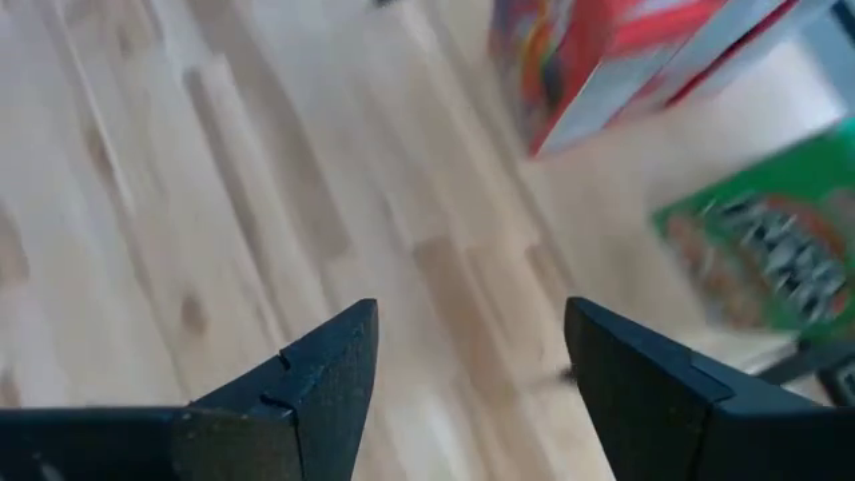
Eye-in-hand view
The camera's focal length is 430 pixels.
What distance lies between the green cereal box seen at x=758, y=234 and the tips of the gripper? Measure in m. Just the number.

0.140

